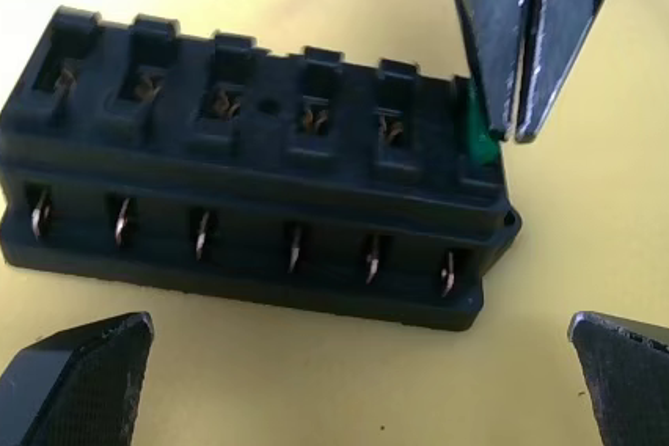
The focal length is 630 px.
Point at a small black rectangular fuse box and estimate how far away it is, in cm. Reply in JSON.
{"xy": [217, 167], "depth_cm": 10.9}
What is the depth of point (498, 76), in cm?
9.7
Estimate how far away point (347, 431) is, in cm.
11.5
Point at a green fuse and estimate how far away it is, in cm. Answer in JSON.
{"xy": [482, 148], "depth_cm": 10.9}
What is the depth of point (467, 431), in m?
0.115
